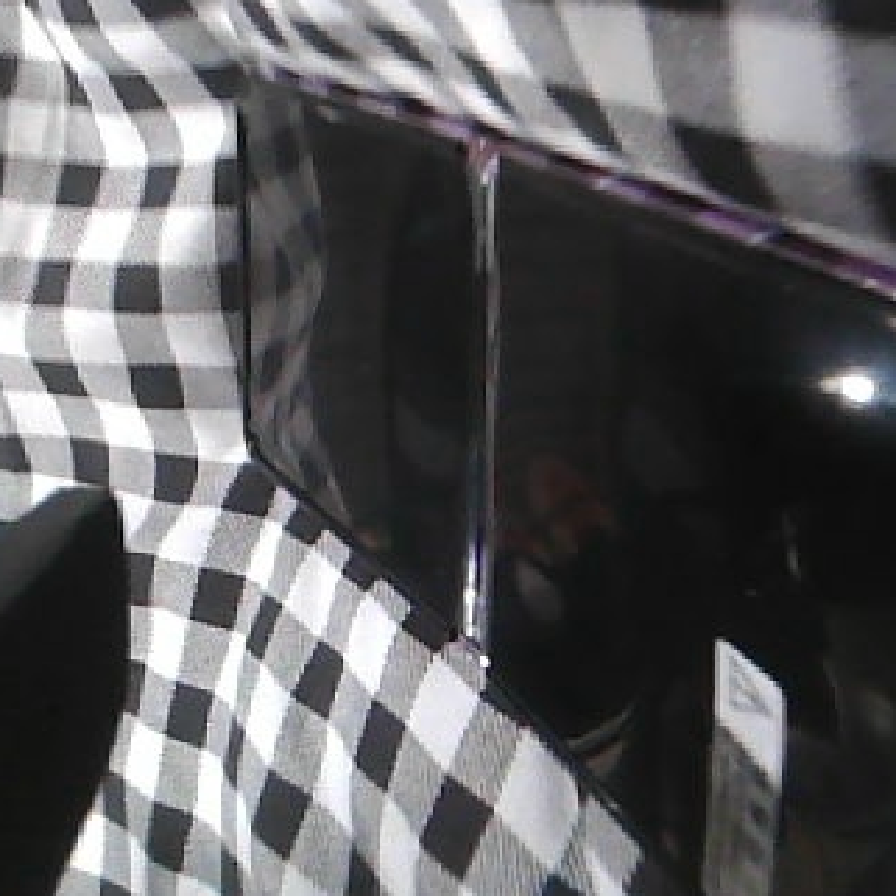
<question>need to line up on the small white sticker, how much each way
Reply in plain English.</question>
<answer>Slide 0.018 metres right and 0.024 metres down.</answer>
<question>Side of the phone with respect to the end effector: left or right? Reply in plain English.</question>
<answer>Right for the phone.</answer>
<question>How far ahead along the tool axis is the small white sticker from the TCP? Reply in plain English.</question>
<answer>Approximately 0.010 metres.</answer>
